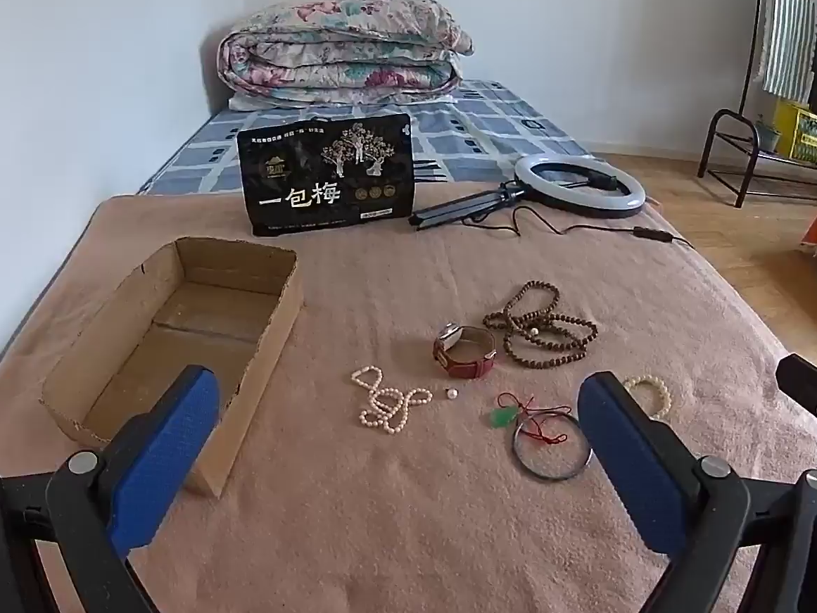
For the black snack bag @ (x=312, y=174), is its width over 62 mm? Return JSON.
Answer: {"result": true}
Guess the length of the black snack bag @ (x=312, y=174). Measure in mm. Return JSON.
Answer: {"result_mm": 235}
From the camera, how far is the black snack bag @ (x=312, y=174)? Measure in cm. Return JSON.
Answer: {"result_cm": 57.2}
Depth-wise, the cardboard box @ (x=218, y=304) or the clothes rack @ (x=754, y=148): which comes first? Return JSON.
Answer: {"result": "cardboard box"}
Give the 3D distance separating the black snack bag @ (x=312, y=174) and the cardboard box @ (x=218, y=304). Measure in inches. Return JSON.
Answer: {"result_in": 8.6}
